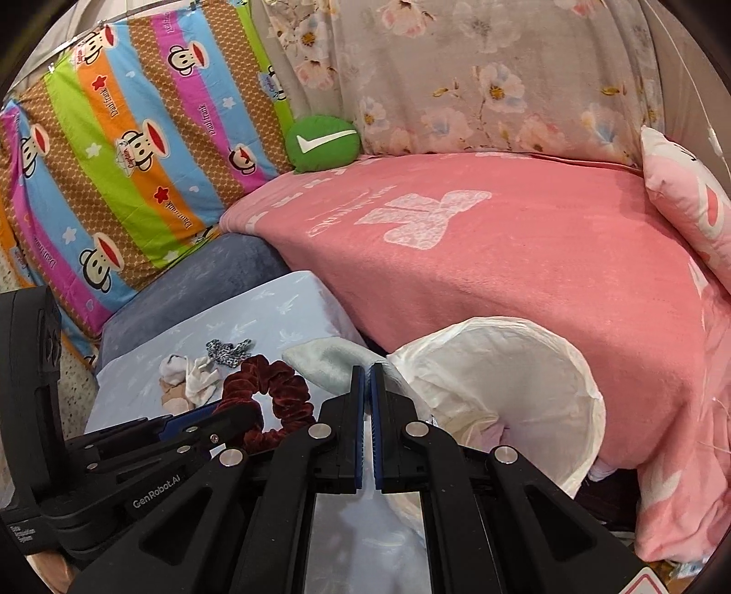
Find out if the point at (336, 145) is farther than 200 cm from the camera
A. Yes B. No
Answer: B.
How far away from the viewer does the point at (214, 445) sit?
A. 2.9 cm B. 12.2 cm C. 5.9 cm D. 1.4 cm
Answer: B.
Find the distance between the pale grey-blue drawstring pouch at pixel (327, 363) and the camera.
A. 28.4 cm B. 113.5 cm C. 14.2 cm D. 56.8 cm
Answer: C.
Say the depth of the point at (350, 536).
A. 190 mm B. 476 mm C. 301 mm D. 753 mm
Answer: A.
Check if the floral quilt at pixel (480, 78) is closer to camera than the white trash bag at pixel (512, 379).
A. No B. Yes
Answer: A.
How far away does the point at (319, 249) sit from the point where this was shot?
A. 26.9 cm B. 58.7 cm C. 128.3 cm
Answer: B.
